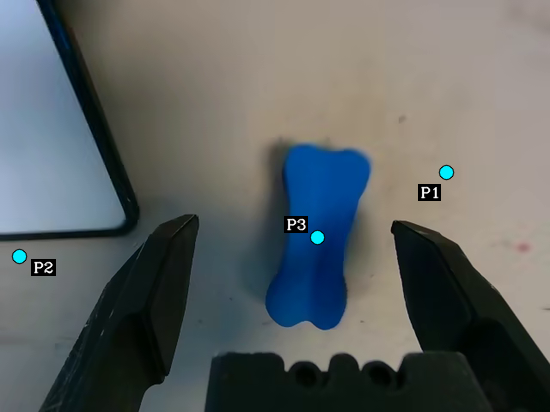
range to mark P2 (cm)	15.4
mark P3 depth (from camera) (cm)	12.8
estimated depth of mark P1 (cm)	13.6
